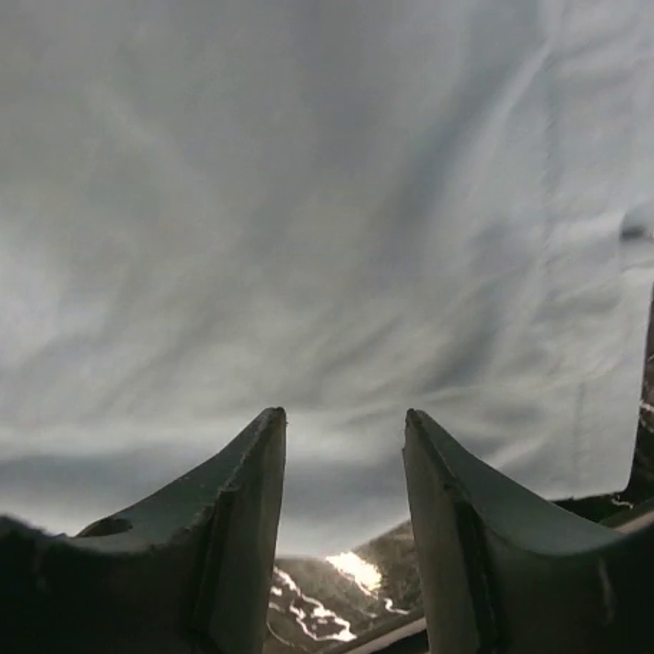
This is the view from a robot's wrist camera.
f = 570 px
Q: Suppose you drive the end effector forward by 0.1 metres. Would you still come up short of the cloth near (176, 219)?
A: no
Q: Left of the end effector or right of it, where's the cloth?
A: left
